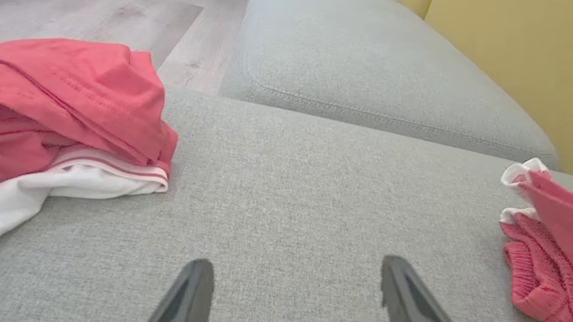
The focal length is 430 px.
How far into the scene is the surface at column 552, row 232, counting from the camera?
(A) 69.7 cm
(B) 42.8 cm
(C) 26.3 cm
C
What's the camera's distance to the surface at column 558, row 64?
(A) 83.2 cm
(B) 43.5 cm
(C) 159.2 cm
A
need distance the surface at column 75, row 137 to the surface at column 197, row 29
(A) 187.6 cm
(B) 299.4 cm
A
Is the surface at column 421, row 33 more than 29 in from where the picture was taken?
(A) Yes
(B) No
A
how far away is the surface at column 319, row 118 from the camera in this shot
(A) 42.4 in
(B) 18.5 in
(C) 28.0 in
B
